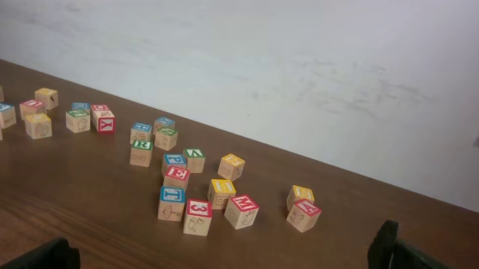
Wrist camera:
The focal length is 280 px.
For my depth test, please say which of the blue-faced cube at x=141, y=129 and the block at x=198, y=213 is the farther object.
the blue-faced cube

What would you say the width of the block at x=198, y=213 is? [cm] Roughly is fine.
3 centimeters

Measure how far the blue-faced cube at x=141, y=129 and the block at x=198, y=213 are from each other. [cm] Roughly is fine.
22 centimeters

